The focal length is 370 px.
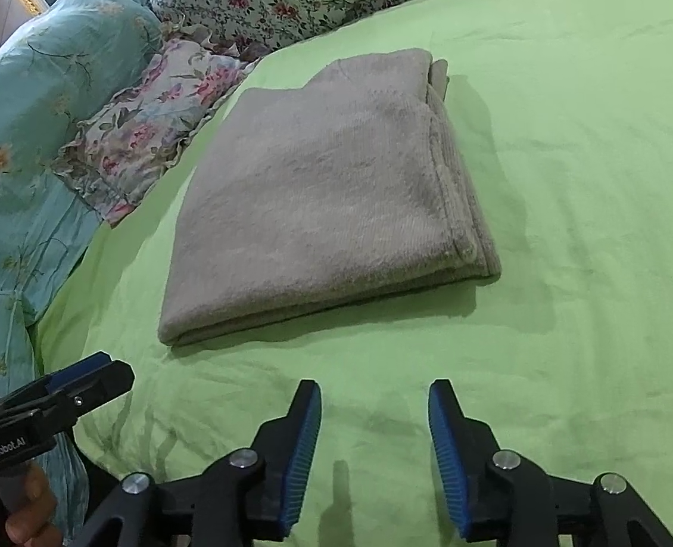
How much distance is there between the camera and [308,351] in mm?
206

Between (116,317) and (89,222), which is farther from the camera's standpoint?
(89,222)

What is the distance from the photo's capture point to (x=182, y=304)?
244 millimetres

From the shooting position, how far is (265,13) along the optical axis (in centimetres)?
58.1

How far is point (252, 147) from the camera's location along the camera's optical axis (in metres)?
0.28

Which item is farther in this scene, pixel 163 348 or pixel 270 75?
pixel 270 75

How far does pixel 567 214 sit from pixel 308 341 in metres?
0.16

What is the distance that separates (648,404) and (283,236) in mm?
210

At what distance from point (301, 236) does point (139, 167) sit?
1.828ft

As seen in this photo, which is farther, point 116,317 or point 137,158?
point 137,158

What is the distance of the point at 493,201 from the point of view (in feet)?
0.66

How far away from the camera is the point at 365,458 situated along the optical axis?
0.506ft

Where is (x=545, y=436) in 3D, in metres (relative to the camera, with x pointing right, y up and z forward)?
(0.083, -0.065, 0.121)

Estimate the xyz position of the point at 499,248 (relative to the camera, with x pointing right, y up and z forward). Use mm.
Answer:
(86, 14, 182)

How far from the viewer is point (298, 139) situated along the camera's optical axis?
0.25m

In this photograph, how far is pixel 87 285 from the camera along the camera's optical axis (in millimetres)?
497

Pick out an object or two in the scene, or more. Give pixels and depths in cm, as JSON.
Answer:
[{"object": "floral pillow", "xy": [150, 136], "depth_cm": 60.1}]

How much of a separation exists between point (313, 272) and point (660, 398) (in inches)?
7.05
